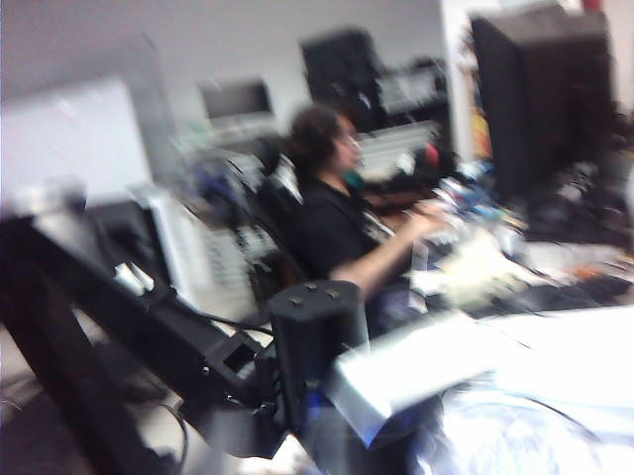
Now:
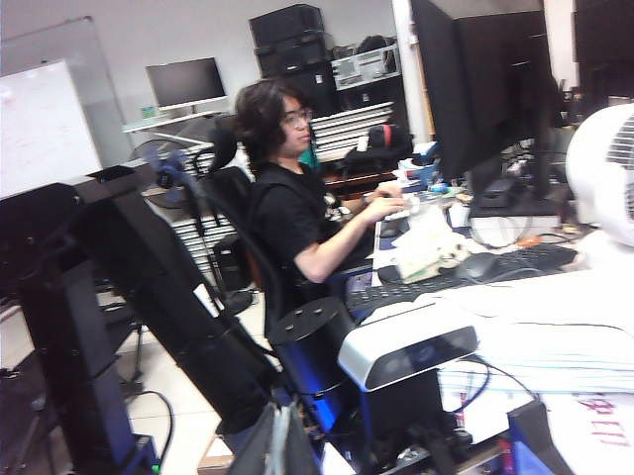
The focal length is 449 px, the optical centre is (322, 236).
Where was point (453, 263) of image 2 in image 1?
[503, 291]
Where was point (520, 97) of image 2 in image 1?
[578, 120]
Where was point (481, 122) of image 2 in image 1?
[536, 145]
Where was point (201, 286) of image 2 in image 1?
moved
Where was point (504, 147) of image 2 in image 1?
[560, 171]
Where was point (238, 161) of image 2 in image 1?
[283, 178]
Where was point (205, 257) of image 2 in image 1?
[246, 274]
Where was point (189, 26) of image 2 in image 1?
[241, 47]
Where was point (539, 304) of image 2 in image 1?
[599, 340]
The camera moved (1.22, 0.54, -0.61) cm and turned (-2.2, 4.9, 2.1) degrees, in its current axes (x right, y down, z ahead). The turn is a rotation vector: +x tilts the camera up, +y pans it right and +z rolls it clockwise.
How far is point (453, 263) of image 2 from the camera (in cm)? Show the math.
In image 1: (503, 291)
Lens distortion: small
With the camera's turn undone = (503, 291) rotated by (2.2, -4.9, -2.1) degrees = (461, 266)
Shift in x = 461 - 453 = 8 px, too small to triangulate
Depth by eye: about 87.4 cm
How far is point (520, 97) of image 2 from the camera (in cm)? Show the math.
In image 1: (578, 120)
Lens distortion: small
With the camera's turn undone = (578, 120) rotated by (2.2, -4.9, -2.1) degrees = (527, 98)
Shift in x = 527 - 520 = 7 px, too small to triangulate
Depth by eye: about 106.4 cm
